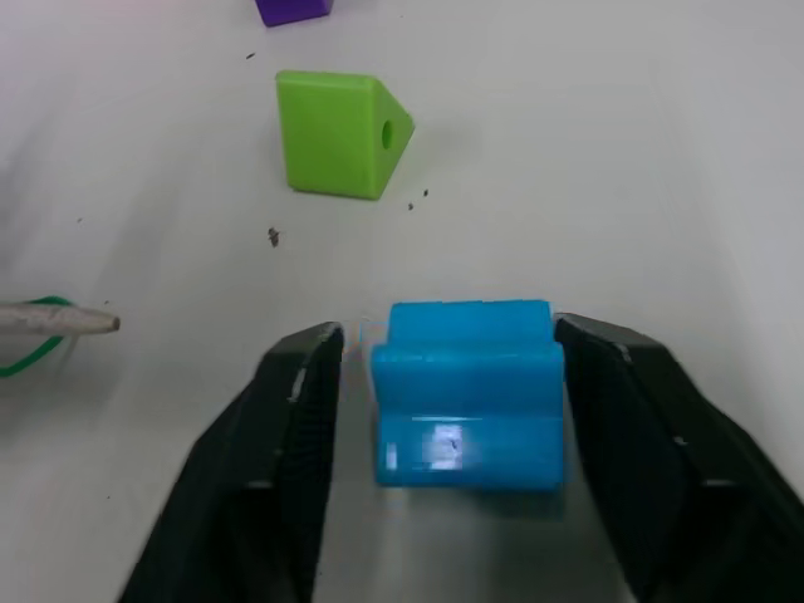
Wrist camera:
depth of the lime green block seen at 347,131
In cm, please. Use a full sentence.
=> Relative to the camera, the lime green block seen at 347,131 sits at a depth of 13.2 cm.
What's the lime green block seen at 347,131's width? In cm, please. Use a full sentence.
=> The lime green block seen at 347,131 has a width of 3.6 cm.
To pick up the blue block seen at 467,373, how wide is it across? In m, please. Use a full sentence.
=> The physical width of the blue block seen at 467,373 comes out to 0.031 m.
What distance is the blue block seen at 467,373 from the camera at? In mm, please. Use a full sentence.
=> From where the picture was taken, the blue block seen at 467,373 is about 82 mm away.
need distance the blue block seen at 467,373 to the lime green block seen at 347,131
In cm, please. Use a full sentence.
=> Measured point to point, the blue block seen at 467,373 and the lime green block seen at 347,131 are 8.0 cm apart.
